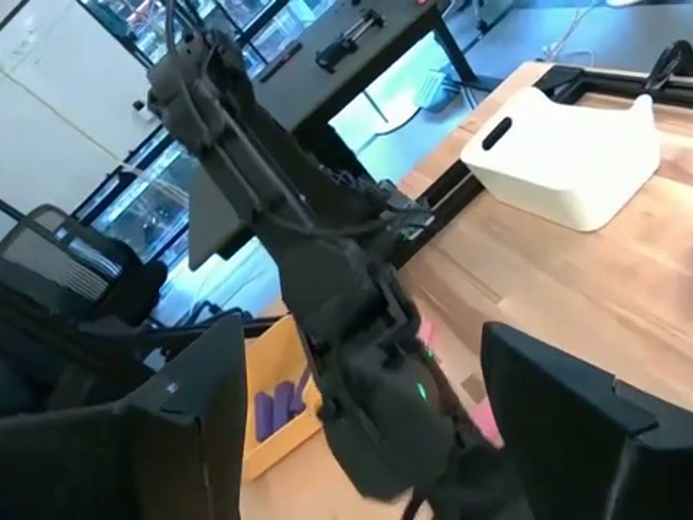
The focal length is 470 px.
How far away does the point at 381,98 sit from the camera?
3.166m

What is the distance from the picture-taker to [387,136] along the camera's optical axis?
2862 mm

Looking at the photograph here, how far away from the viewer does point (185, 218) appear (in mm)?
3123

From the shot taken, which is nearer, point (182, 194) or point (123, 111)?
point (123, 111)

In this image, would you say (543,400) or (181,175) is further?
(181,175)

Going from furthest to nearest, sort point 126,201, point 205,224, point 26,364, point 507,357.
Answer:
point 126,201 → point 26,364 → point 205,224 → point 507,357

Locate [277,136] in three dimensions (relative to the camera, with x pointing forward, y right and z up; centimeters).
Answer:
(46.8, -6.8, 12.3)

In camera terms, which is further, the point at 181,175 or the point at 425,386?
the point at 181,175

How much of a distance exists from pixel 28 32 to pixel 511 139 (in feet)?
9.674

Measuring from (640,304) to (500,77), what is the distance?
2362 mm

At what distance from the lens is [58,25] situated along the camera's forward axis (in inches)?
101.54

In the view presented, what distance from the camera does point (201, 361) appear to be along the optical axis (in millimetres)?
82

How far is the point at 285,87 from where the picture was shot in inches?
45.11

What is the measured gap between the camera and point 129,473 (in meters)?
0.045

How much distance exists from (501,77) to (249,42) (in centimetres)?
167.1

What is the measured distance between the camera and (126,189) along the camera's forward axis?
9.908 ft

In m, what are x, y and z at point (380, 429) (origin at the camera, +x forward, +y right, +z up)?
(0.241, 0.018, -0.087)

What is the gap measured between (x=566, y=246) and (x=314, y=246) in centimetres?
33.0

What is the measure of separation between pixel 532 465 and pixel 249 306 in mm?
2600

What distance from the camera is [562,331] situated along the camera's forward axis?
1.519 ft

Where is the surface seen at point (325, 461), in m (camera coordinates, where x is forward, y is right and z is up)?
(0.549, -0.024, -0.236)

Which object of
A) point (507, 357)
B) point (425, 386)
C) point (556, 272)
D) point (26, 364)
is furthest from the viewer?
point (26, 364)

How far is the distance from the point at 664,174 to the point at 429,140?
2.105 m
